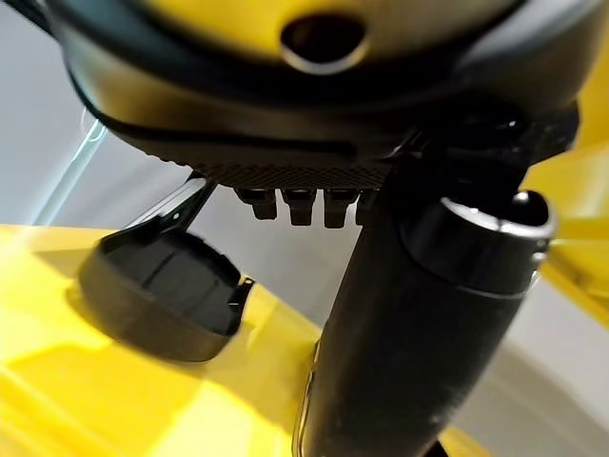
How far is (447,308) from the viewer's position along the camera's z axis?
6.2cm

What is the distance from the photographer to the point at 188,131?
0.192 feet

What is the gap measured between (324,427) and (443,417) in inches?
1.43

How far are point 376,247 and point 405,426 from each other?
51 mm

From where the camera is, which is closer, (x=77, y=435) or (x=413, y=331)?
(x=413, y=331)

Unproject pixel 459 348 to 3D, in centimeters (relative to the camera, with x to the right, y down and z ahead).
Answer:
(3.2, 2.4, 6.5)

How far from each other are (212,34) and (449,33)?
0.037 meters

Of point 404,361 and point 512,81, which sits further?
point 404,361

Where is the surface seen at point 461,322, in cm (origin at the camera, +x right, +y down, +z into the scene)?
(3.1, 1.7, 6.3)

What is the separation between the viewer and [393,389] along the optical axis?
7.4 cm

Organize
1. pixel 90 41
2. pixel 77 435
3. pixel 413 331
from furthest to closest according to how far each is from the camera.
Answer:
pixel 77 435
pixel 413 331
pixel 90 41

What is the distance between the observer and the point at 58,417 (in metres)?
0.136

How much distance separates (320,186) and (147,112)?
0.045m

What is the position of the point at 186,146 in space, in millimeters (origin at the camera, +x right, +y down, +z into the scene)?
(-28, -21, 62)

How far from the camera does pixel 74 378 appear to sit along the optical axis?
161 millimetres

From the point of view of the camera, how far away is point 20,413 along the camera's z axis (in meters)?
0.153

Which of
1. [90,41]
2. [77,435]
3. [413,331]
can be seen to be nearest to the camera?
[90,41]

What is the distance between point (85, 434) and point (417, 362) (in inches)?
6.26

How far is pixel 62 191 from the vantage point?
3.228 feet

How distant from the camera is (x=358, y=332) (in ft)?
0.248

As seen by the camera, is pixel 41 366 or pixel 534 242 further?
pixel 41 366

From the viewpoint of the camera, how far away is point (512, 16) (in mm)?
42

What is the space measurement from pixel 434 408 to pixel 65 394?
18.6 cm
